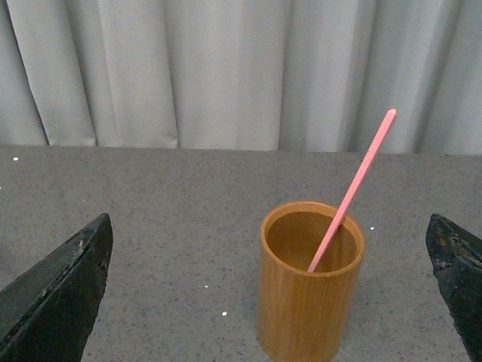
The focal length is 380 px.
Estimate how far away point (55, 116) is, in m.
0.621
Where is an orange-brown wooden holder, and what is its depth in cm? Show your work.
Pixel: (303, 306)
Opposite edges: (260, 281), (355, 284)
Size in pixels = √((355 - 260)² + (284 - 281)²) = 95 px
Actual size ≈ 7.5 cm
Distance from the camera = focal length × actual size / size in pixels = 380 × 7.5 / 95 = 30.0 cm
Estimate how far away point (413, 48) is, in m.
0.574
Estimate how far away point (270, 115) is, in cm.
62.3
